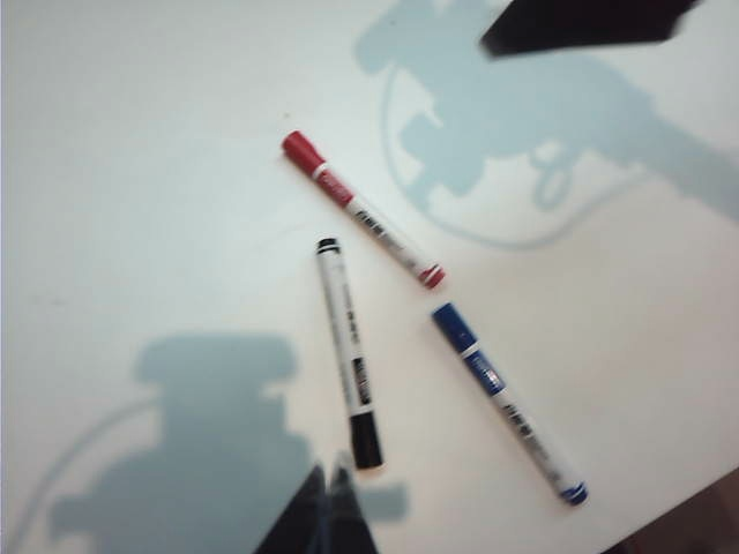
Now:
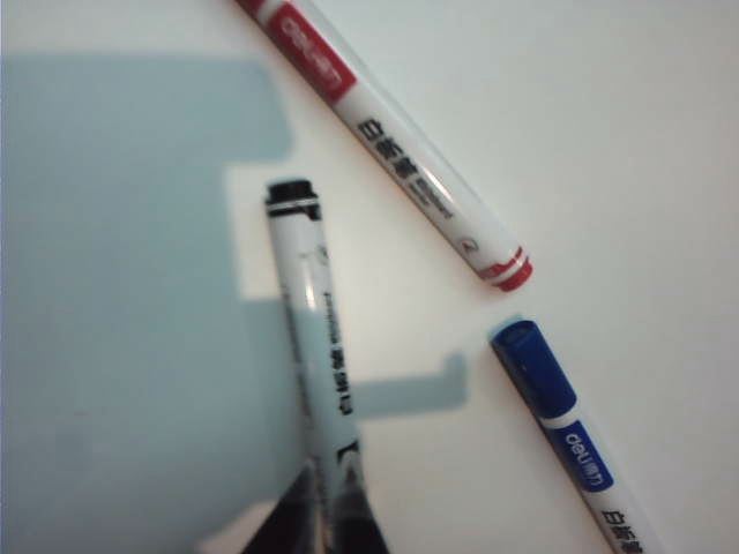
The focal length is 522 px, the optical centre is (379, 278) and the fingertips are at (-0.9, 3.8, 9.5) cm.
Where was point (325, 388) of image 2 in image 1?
[345, 330]
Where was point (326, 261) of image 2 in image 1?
[343, 271]
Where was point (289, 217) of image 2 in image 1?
[326, 252]
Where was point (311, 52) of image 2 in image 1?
[334, 187]
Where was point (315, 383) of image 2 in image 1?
[341, 328]
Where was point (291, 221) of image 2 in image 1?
[327, 253]
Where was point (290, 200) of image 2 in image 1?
[327, 245]
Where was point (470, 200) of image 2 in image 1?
[409, 241]
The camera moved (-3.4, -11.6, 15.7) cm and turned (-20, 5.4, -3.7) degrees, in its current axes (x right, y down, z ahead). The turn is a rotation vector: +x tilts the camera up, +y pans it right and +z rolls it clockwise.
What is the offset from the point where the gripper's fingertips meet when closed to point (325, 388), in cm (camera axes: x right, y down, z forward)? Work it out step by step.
Same point in image 1: (345, 330)
Lens distortion: small
Without the rotation = (345, 330) rotated by (20, -5.4, 3.7) degrees = (296, 140)
Parallax in y = 140 - 388 = -248 px
Pixels from centre = 140 - 278 = -138 px
Depth = (focal length * move down - pixels from centre * move ahead) / parallax = (522 * (-11.6) - (-138) * 15.7) / (-248) = (-6055.2 - (-2166.6)) / (-248) = -3888.6 / (-248) = 15.7 cm
Right of the camera = (x - centre x) * depth / focal length = (325 - 379) * 15.7 / 522 = -1.6 cm
Down from the camera = (y - centre y) * depth / focal length = (388 - 278) * 15.7 / 522 = 3.3 cm
From the fingertips = (right, down, depth) - fingertips = (-1.6, 3.3, 15.7) - (-0.9, 3.8, 9.5) = (-0.7, -0.5, 6.2) cm
Is that point where the fingertips would close? no
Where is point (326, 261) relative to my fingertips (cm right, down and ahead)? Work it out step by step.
Same point in image 1: (343, 271)
Lens distortion: small
Without the rotation = (343, 271) rotated by (20, -5.4, 3.7) degrees = (295, 75)
Parallax in y = 75 - 261 = -186 px
Pixels from centre = 75 - 278 = -203 px
Depth = (focal length * move down - pixels from centre * move ahead) / parallax = (522 * (-11.6) - (-203) * 15.7) / (-186) = (-6055.2 - (-3187.1)) / (-186) = -2868.1 / (-186) = 15.4 cm
Right of the camera = (x - centre x) * depth / focal length = (326 - 379) * 15.4 / 522 = -1.6 cm
Down from the camera = (y - centre y) * depth / focal length = (261 - 278) * 15.4 / 522 = -0.5 cm
From the fingertips = (right, down, depth) - fingertips = (-1.6, -0.5, 15.4) - (-0.9, 3.8, 9.5) = (-0.7, -4.3, 5.9) cm
Is that point where the fingertips would close? no
